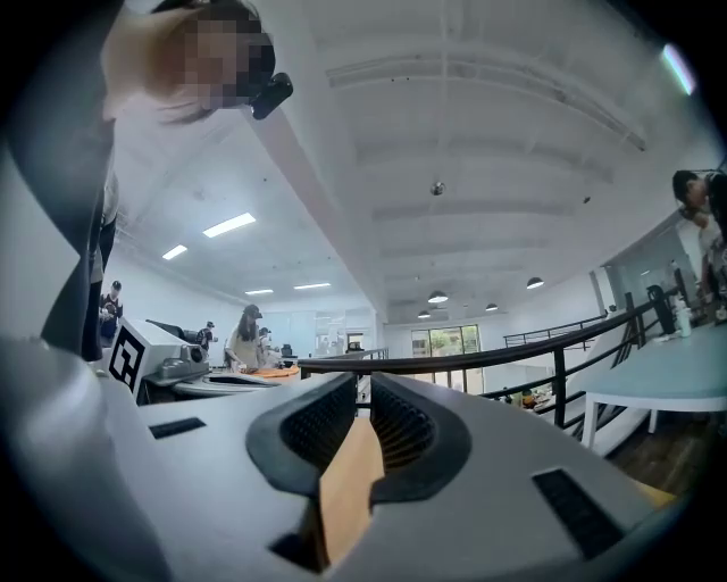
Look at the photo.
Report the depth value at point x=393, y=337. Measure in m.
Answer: Approximately 7.73 metres.
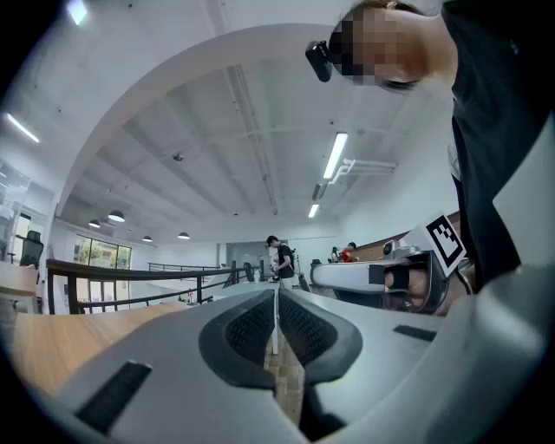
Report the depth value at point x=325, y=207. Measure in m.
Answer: Approximately 5.59 metres.
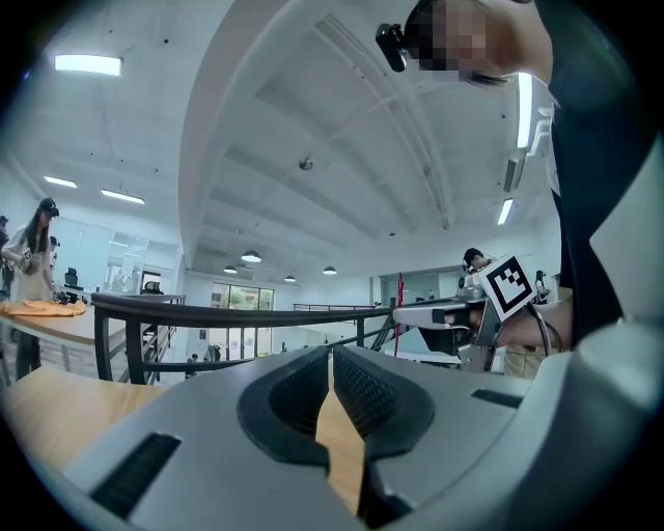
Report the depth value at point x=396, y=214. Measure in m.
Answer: Approximately 4.36 metres.
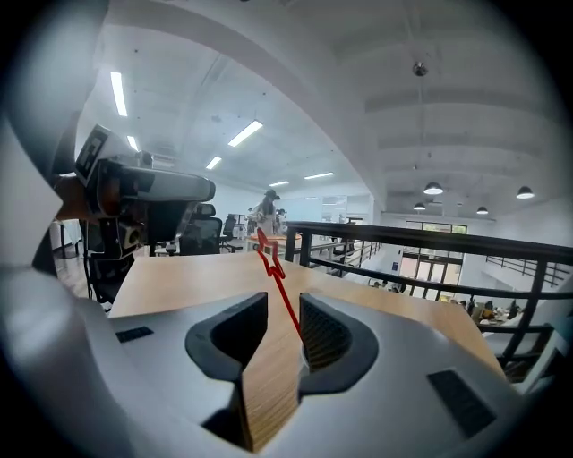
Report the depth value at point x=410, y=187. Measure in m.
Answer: Approximately 4.99 metres.
